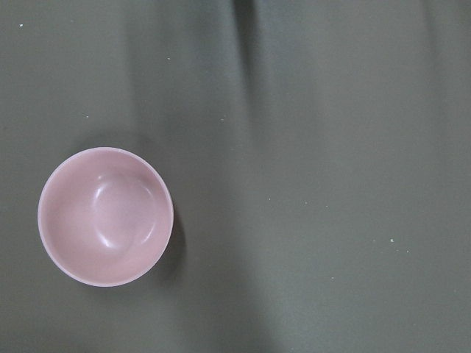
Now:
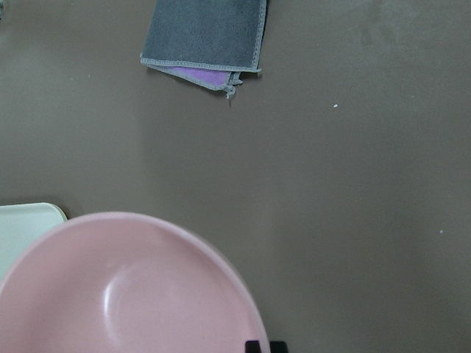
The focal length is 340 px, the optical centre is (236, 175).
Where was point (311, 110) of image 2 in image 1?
[5, 26]
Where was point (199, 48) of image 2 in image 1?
out of view
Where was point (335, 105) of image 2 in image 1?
[22, 23]
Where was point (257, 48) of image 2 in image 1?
out of view
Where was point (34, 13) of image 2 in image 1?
out of view
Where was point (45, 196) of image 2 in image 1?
out of view
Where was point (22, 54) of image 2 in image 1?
out of view
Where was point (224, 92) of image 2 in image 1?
out of view
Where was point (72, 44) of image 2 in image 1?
out of view
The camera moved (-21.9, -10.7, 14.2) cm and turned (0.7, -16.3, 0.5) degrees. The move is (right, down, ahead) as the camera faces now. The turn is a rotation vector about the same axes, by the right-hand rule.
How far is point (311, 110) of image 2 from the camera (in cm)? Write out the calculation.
Match in image 1: (5, 26)
Lens distortion: small
Corrected for the turn = (5, 26) rotated by (-0.7, 16.3, -0.5) degrees = (126, 51)
Parallax in x = 126 − 311 = -185 px
Pixels from centre = 126 − 236 = -110 px
Depth = (focal length × move right − pixels from centre × move ahead) ÷ parallax = (340 × (-21.9) − (-110) × 14.2) ÷ (-185) = (-7446 − (-1562)) ÷ (-185) = -5884 ÷ (-185) = 31.8 cm
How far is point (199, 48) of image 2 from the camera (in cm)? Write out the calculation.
Match in image 1: out of view, so can't triangulate
Estimated depth ≈ 35.0 cm
